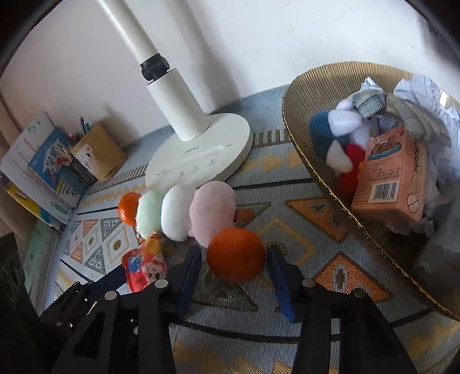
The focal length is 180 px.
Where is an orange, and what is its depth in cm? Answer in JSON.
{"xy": [235, 256], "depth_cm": 10.0}
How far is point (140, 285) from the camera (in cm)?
11.9
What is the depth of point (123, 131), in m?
0.341
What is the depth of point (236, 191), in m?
0.167
